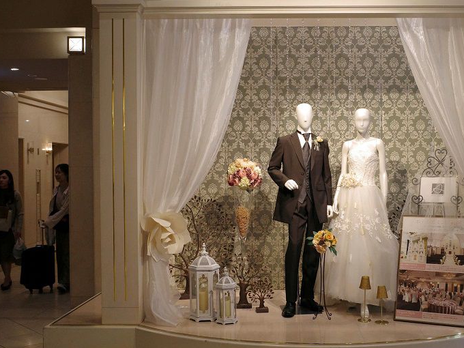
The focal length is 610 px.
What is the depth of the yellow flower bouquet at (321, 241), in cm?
493.4
